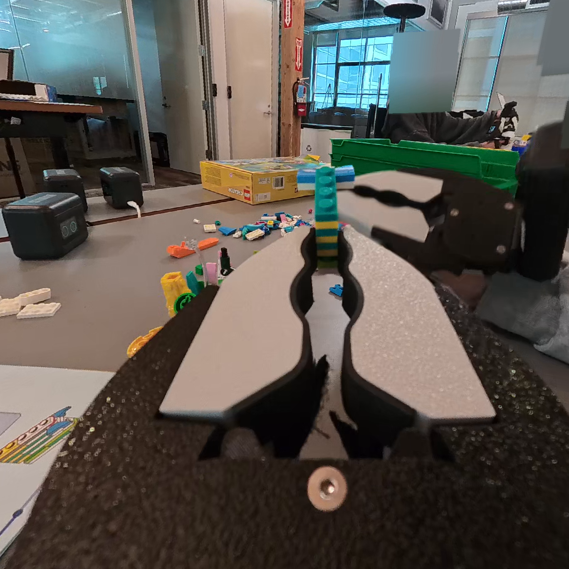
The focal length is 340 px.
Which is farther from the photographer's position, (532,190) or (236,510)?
(532,190)

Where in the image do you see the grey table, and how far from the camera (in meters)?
(97, 271), 0.382 meters

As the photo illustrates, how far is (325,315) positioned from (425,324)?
8.70 inches

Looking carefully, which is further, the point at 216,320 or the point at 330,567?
the point at 216,320

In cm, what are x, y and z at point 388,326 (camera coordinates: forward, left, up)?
(8.1, -2.6, -1.0)

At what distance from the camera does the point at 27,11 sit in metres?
2.950

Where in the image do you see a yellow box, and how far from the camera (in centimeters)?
(253, 180), 62.7 centimeters

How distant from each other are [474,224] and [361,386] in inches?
8.41

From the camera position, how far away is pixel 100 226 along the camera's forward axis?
1.686 feet

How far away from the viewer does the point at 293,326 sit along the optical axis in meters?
0.084

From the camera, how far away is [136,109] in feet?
12.309

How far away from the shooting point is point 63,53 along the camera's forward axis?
3210 millimetres

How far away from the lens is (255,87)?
4735 mm

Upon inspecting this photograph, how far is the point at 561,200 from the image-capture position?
16.4cm

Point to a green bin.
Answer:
[421, 159]

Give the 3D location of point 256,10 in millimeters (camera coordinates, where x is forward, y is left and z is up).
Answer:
(4333, 355, 3749)

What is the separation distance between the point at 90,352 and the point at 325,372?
6.54 inches

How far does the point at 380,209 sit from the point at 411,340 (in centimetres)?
19.8

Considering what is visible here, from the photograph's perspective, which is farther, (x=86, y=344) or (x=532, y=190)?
(x=86, y=344)

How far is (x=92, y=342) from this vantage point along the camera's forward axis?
27.0 cm
